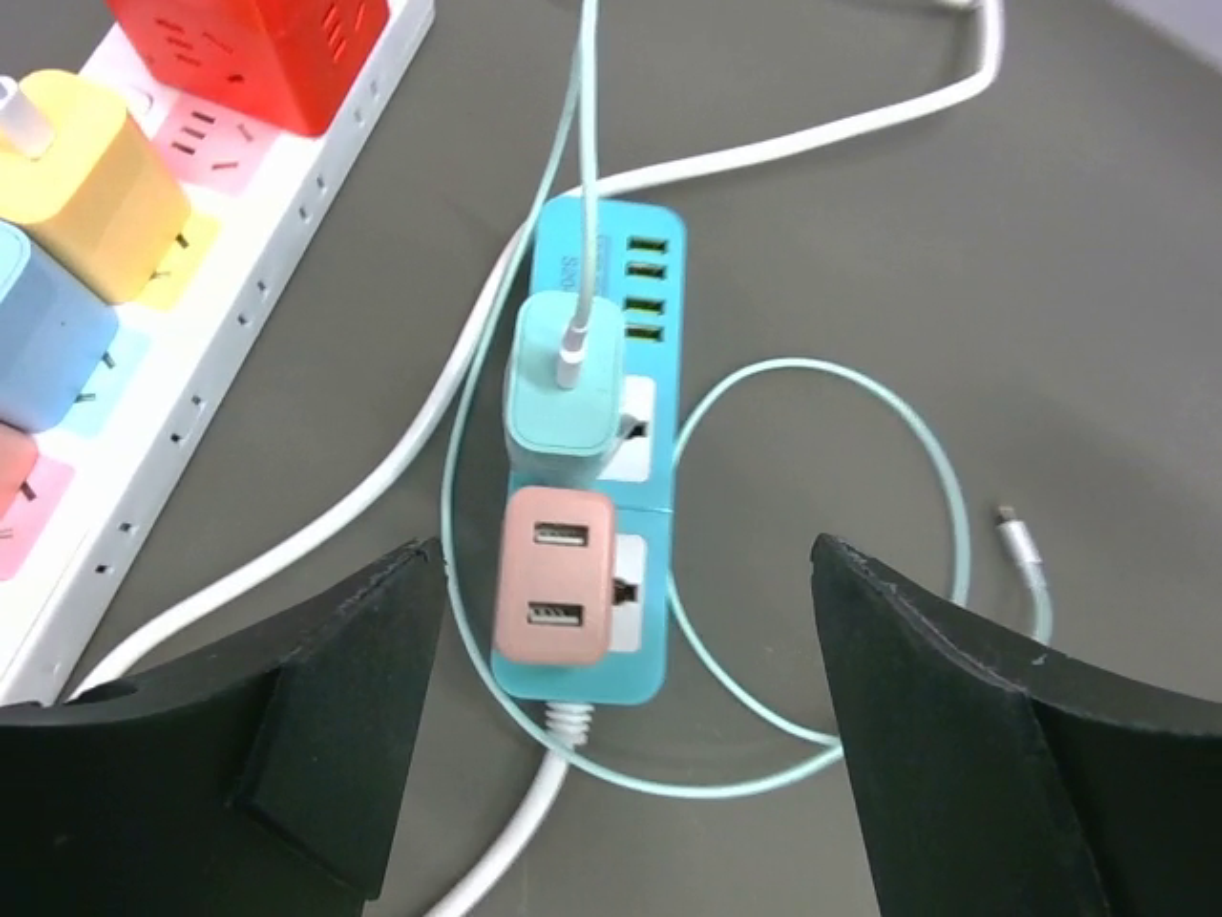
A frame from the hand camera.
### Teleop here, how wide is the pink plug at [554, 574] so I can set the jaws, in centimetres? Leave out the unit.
2.6

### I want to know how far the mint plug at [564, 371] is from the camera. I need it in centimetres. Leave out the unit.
17.7

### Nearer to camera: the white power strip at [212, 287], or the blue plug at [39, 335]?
blue plug

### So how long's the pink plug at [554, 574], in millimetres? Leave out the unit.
39

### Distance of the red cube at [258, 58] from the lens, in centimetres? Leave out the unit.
20.9

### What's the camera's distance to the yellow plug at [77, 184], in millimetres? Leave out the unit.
181

